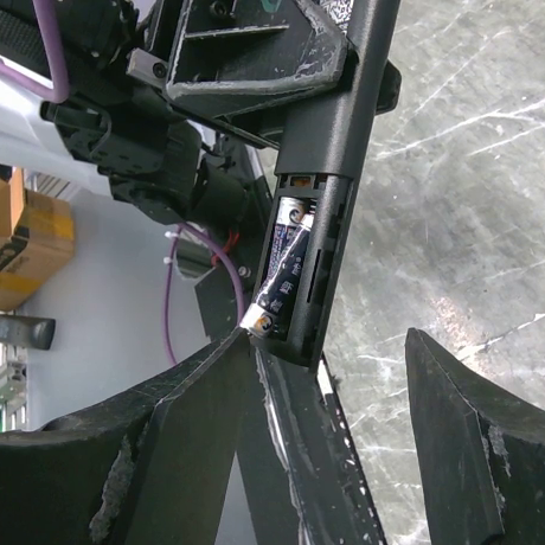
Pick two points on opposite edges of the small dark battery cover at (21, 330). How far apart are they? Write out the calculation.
True size ≈ 4.5 cm
Opposite edges: (19, 346), (23, 317)
Size in pixels = √((23 − 19)² + (346 − 317)²) = 29 px
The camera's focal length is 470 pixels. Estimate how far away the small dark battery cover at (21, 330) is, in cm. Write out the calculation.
Depth = focal length × true size ÷ size in pixels = 470 × 4.5 ÷ 29 = 72.9 cm
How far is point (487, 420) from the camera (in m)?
0.076
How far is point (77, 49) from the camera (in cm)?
23.9
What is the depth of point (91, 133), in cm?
29.9
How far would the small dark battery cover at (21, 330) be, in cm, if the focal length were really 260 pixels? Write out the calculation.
Depth = focal length × true size ÷ size in pixels = 260 × 4.5 ÷ 29 = 40.3 cm
